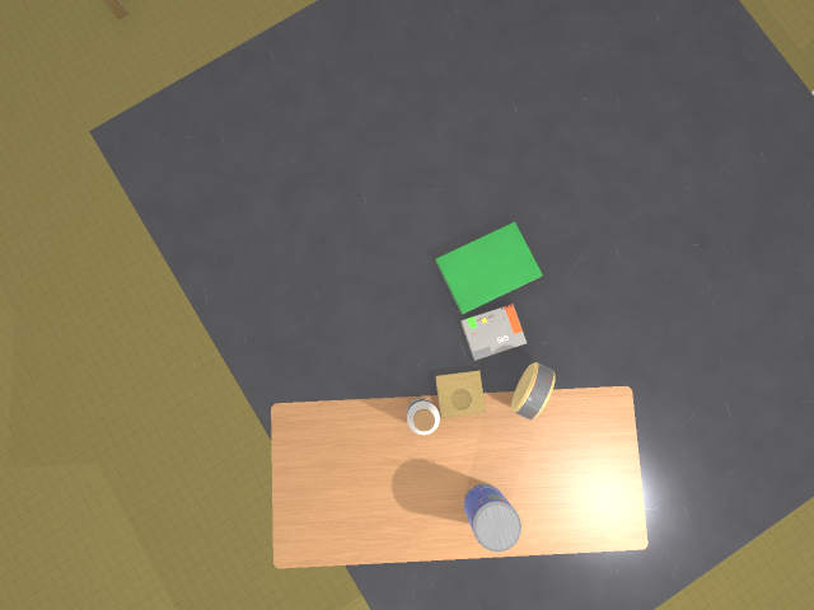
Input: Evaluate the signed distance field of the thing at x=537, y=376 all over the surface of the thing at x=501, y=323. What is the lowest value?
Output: 4 cm.
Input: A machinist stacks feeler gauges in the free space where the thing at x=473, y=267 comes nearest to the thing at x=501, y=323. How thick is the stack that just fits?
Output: 1 cm.
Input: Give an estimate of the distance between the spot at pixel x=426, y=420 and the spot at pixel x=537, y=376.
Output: 18 cm.
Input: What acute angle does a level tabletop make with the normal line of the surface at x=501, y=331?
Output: 90°.
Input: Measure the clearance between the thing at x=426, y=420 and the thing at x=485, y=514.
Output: 12 cm.
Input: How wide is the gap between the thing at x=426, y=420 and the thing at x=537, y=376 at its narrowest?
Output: 12 cm.
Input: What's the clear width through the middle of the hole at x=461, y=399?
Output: 3 cm.
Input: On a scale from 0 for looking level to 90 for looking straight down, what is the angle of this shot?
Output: 83°.
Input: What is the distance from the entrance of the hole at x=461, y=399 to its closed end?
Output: 1 cm.
